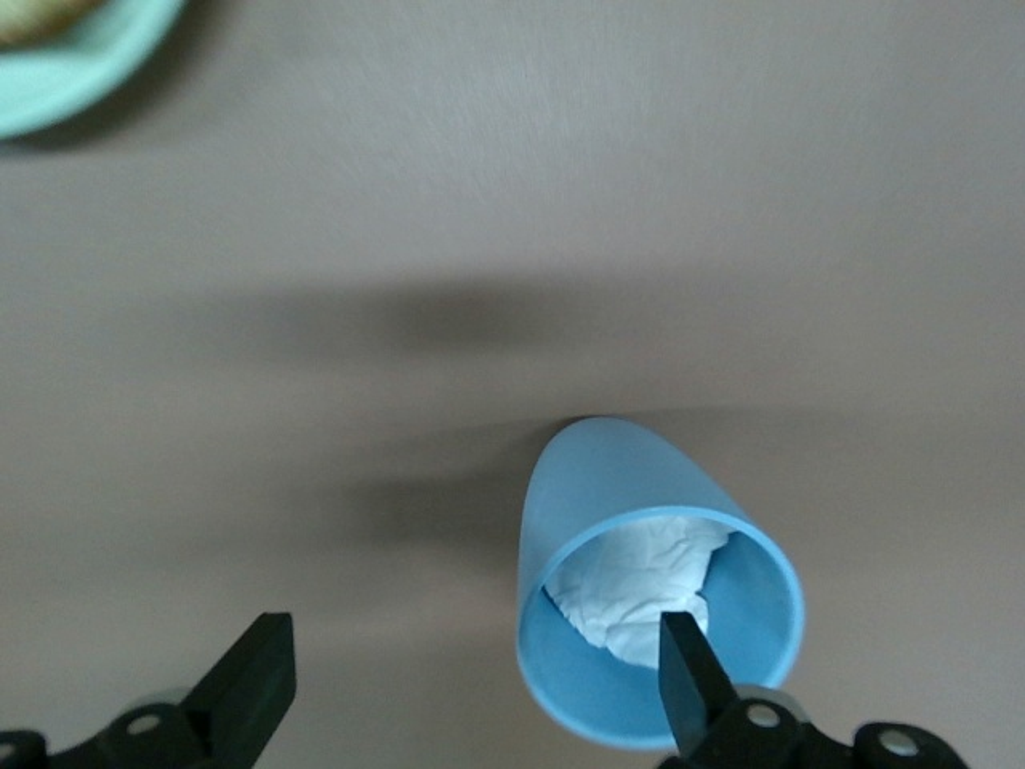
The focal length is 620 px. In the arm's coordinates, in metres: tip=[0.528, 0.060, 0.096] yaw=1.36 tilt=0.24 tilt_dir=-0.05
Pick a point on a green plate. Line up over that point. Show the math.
Green plate: pixel (52, 80)
Spot straight below the gripper: (482, 460)
Offset right in the image ≈ -0.132 m
Offset up in the image ≈ 0.146 m
Image right, in the arm's axes = (cos(yaw), sin(yaw)) = (cos(1.36), sin(1.36)) = (0.209, 0.978)
Image up, in the arm's axes = (-sin(yaw), cos(yaw)) = (-0.978, 0.209)
Move = offset right * image right + offset up * image up = -0.132 * (0.209, 0.978) + 0.146 * (-0.978, 0.209) = (-0.170, -0.099) m
Target = tip + move = (0.528, 0.060) + (-0.170, -0.099) = (0.358, -0.039) m
Length of the move = sqrt((-0.170)^2 + (-0.099)^2) = 0.197 m
Already lined up (within 0.02 m)? 0.197 >= 0.02, so no
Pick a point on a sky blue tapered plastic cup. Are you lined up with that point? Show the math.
Sky blue tapered plastic cup: pixel (606, 473)
Spot straight below the gripper: (482, 460)
Offset right in the image ≈ 0.039 m
Offset up in the image ≈ 0.026 m (as if seen from straight overhead; perspective puts the point's pixel below the landing spot)
Image right, in the arm's axes = (cos(yaw), sin(yaw)) = (cos(1.36), sin(1.36)) = (0.209, 0.978)
Image up, in the arm's axes = (-sin(yaw), cos(yaw)) = (-0.978, 0.209)
Move = offset right * image right + offset up * image up = 0.039 * (0.209, 0.978) + 0.026 * (-0.978, 0.209) = (-0.017, 0.044) m
Target = tip + move = (0.528, 0.060) + (-0.017, 0.044) = (0.511, 0.104) m
Length of the move = sqrt((-0.017)^2 + 0.044^2) = 0.047 m
Lined up (within 0.02 m)? 0.047 >= 0.02, so no
